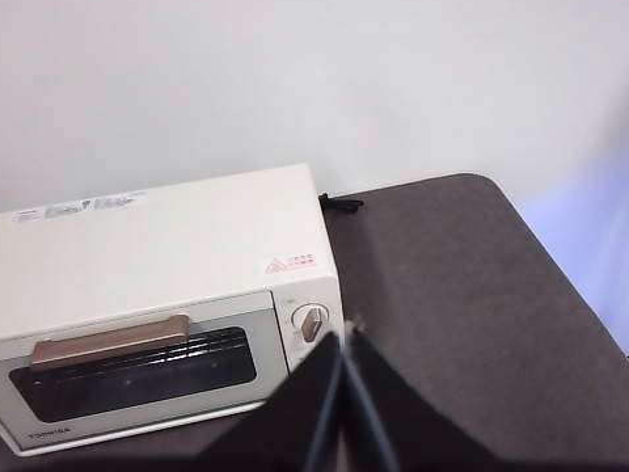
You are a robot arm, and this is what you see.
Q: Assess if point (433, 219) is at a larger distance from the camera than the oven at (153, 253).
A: Yes.
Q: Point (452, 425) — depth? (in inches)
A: That's 3 inches.
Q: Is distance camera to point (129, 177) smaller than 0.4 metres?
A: No.
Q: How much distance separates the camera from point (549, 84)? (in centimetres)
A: Point (549, 84) sits about 94 centimetres away.
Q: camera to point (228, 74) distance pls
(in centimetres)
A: Roughly 84 centimetres.
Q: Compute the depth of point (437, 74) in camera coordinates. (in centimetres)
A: I'd say 89 centimetres.
